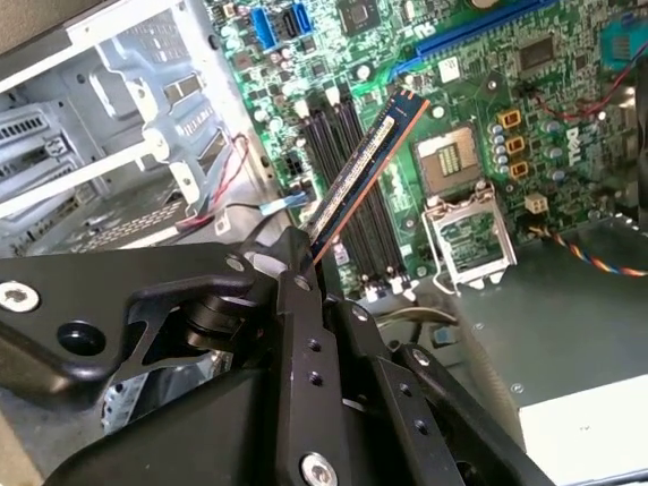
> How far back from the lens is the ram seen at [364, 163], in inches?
5.4 in
